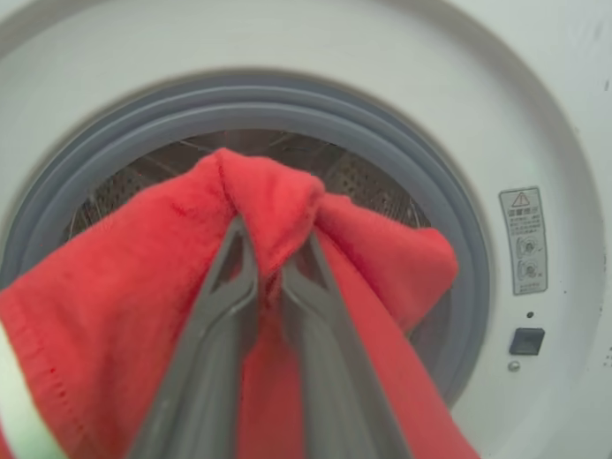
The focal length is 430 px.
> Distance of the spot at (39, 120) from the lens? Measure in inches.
9.5 inches
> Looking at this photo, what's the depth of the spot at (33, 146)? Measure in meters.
0.247 meters
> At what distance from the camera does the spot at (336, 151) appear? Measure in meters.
0.285 meters
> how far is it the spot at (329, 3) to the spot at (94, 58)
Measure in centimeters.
13.6 centimeters
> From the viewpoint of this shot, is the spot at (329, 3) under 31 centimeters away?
yes
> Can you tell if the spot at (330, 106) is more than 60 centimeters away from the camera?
no
